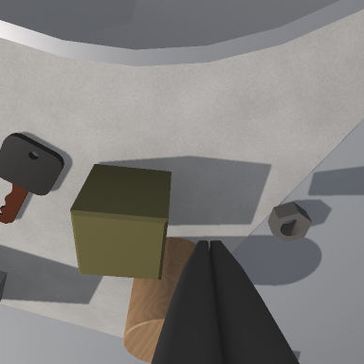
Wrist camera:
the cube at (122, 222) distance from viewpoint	92 mm
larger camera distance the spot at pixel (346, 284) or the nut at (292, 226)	the spot at pixel (346, 284)
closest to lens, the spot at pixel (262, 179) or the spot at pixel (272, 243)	the spot at pixel (262, 179)
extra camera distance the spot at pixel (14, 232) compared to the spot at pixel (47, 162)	27 mm
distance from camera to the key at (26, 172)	117 mm
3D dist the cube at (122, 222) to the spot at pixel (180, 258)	49 mm
